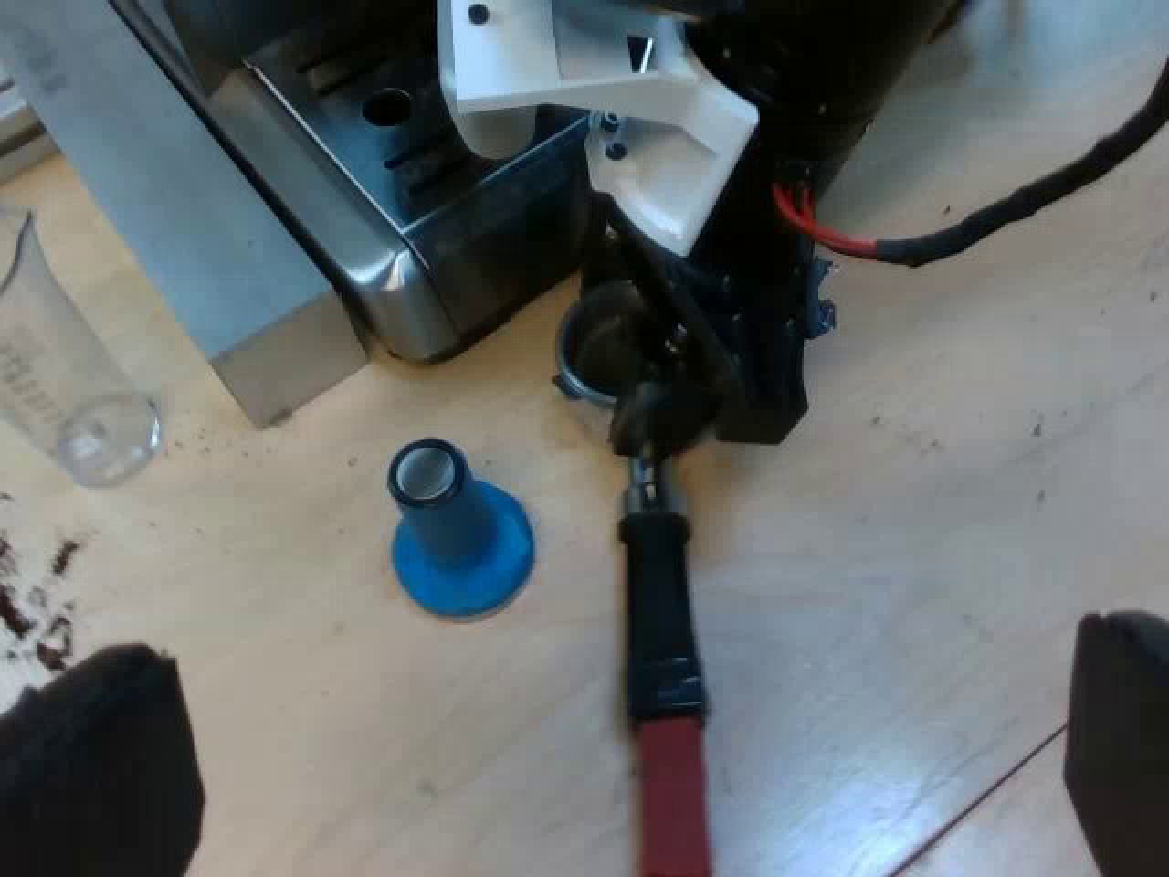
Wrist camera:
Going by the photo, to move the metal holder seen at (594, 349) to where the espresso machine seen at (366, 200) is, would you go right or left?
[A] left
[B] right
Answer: [A]
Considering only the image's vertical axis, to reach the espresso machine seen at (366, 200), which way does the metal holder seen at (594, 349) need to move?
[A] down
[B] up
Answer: [B]
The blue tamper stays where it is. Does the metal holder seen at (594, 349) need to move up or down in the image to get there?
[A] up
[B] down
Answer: [B]
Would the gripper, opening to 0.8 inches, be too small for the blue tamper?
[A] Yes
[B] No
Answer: [A]
